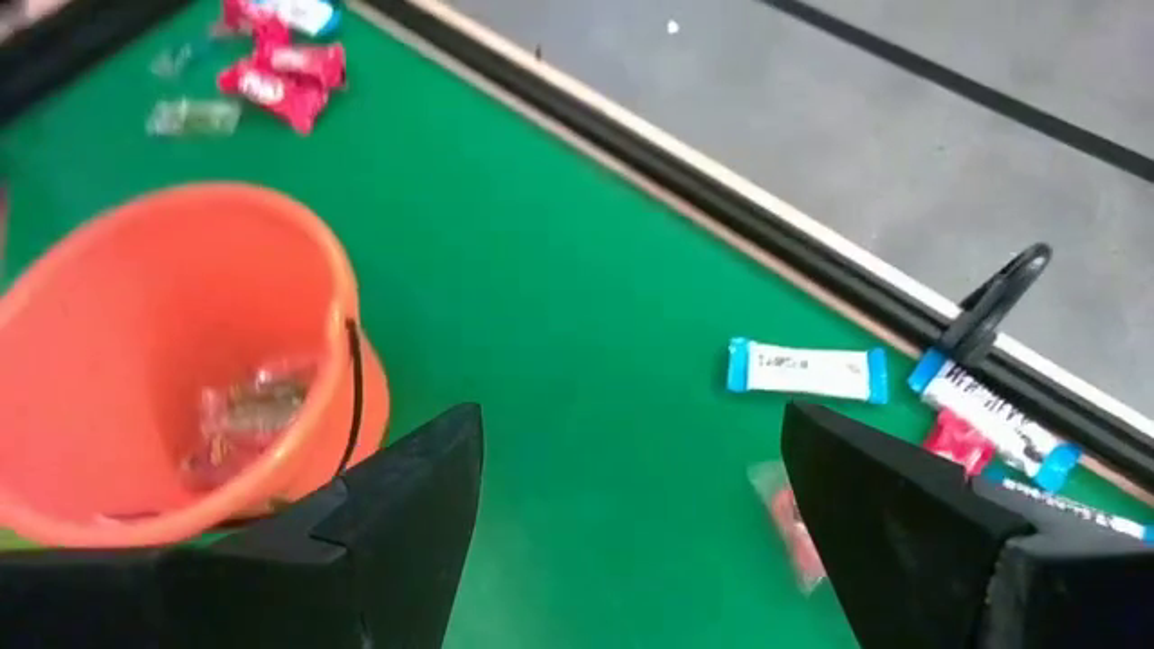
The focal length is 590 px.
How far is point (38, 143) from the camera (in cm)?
48.8
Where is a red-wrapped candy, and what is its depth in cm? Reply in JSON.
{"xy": [314, 63], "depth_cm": 48.2}
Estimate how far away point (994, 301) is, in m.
0.348
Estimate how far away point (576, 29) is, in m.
1.772
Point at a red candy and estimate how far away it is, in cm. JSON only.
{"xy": [291, 98], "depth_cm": 47.6}
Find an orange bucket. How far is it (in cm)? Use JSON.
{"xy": [199, 285], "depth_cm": 31.8}
